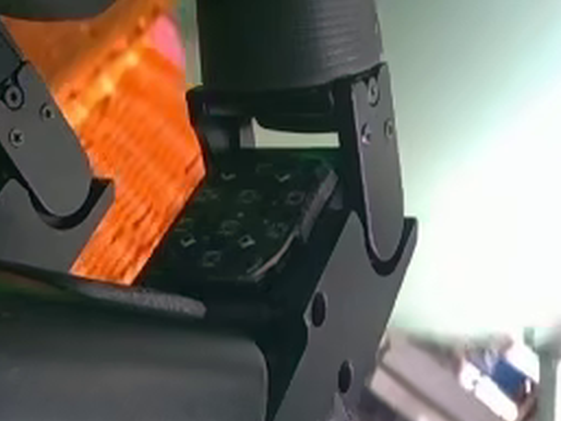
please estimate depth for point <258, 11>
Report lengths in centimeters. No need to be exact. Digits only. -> 10
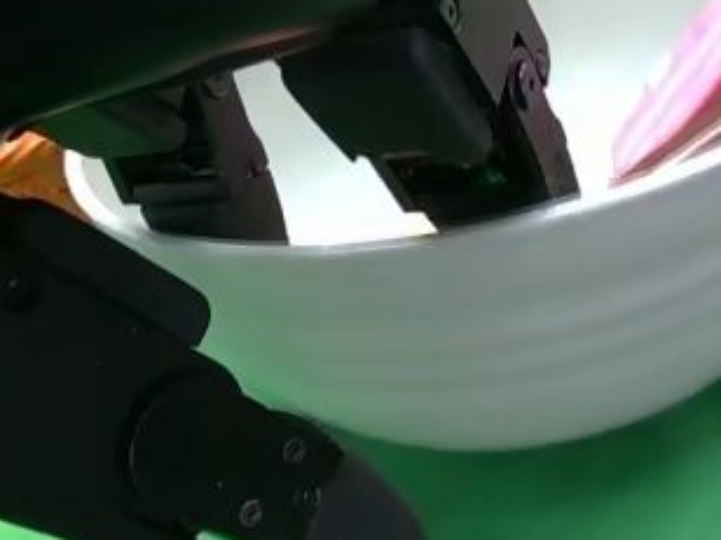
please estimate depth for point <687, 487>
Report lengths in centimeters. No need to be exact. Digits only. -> 21
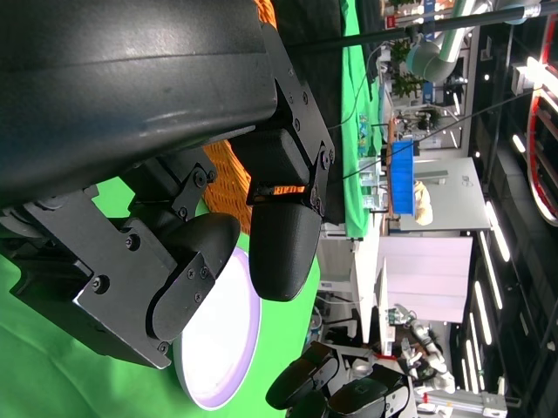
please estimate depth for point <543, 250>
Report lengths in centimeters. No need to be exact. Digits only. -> 435
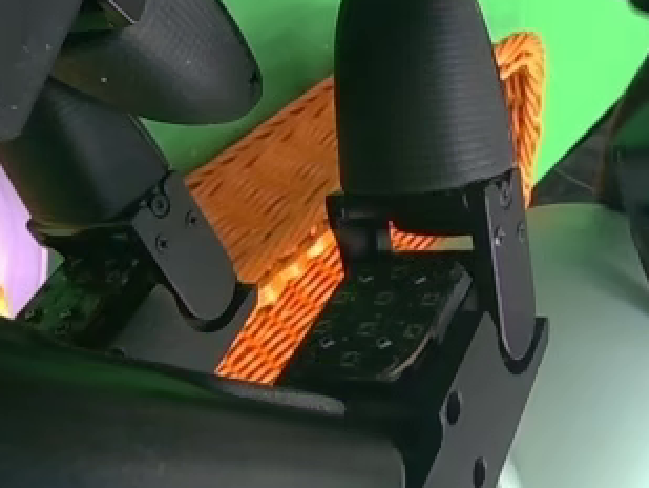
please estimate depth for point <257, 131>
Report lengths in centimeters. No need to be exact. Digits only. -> 41
